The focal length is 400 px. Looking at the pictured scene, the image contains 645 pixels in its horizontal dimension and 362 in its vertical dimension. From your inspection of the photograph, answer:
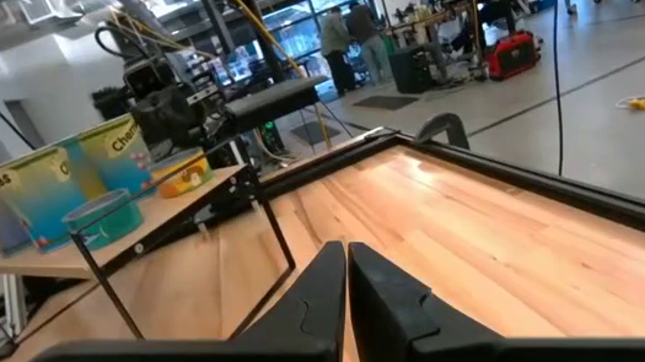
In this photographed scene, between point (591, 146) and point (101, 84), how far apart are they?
18.452ft

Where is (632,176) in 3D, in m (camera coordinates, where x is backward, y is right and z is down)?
(-1.949, 1.488, -0.023)

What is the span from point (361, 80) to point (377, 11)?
40.99 inches

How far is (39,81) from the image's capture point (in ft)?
16.644

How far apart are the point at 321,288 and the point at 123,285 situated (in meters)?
0.666

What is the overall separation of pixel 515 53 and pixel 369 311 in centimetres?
492.5

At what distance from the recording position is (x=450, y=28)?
509.8 cm

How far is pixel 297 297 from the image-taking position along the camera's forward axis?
0.233 ft

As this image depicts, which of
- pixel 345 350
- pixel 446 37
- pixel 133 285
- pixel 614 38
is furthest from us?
pixel 446 37

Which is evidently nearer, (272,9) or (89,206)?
(89,206)

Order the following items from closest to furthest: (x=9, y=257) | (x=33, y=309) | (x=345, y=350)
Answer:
1. (x=345, y=350)
2. (x=9, y=257)
3. (x=33, y=309)

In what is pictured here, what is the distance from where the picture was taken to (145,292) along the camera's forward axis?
58.3 cm

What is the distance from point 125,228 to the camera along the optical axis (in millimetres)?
358

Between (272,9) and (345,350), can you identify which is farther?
(272,9)

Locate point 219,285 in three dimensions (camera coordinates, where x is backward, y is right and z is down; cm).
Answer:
(-52.5, -13.8, 13.9)

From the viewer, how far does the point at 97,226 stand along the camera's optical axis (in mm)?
345

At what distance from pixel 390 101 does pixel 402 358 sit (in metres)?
5.524

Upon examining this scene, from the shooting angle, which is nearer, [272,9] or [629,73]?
[629,73]

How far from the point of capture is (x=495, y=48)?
14.117ft

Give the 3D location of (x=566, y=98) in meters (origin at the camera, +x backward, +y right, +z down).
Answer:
(-3.240, 1.952, -0.657)

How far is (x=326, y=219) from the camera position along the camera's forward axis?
23.82 inches

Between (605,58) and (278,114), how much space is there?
394.6cm

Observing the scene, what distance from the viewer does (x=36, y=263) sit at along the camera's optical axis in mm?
380
